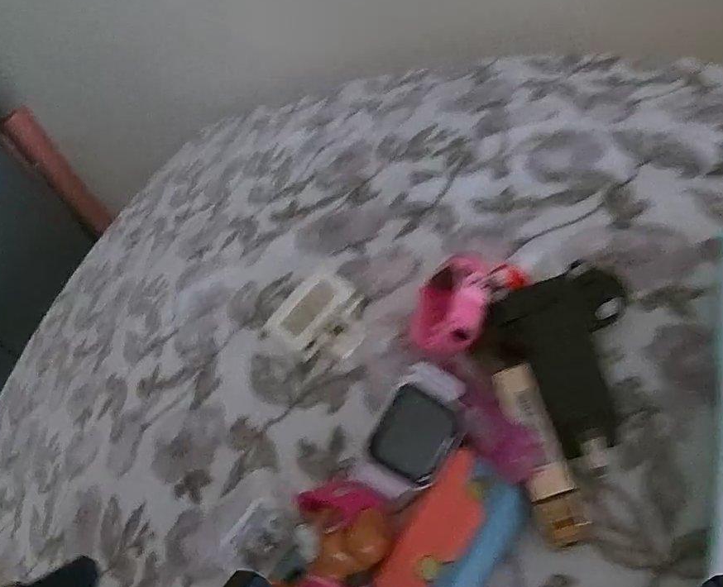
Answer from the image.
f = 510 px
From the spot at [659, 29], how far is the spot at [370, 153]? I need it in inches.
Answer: Approx. 12 inches.
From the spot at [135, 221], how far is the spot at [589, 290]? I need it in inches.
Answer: Approx. 27 inches.
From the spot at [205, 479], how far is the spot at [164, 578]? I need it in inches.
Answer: Approx. 3 inches.
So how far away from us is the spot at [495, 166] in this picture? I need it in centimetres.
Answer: Approx. 34 centimetres.
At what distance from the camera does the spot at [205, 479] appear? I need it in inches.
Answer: Approx. 11 inches.
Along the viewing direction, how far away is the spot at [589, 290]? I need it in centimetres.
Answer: Approx. 22 centimetres.
